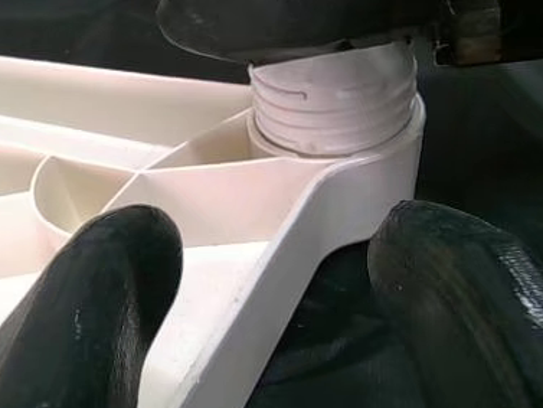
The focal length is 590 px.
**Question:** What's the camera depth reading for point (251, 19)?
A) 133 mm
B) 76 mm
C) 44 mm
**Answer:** A

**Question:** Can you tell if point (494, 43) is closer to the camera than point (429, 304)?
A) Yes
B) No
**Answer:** B

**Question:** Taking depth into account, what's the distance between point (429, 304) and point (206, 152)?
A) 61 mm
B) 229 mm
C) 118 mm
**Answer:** C

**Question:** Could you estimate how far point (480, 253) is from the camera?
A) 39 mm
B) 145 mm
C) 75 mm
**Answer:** C

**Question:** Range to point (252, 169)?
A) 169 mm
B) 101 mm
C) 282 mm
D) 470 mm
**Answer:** A

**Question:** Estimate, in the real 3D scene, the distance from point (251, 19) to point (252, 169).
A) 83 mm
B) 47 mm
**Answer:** B

